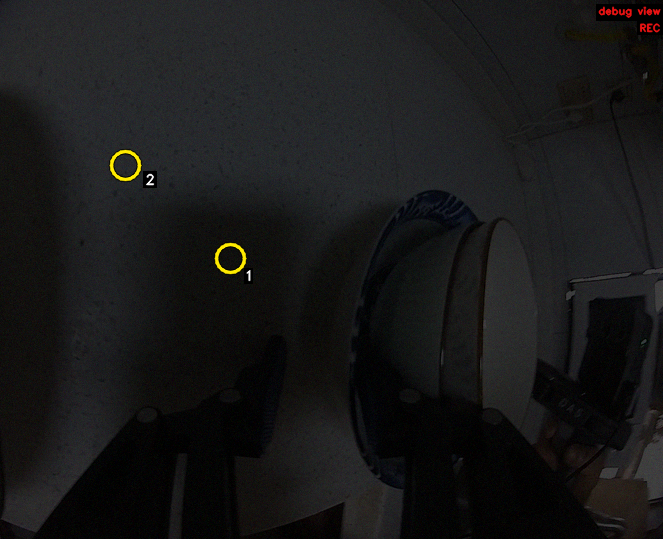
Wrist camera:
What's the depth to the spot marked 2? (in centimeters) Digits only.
8.5
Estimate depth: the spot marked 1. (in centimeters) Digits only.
11.2
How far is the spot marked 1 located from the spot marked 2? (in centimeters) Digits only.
6.3
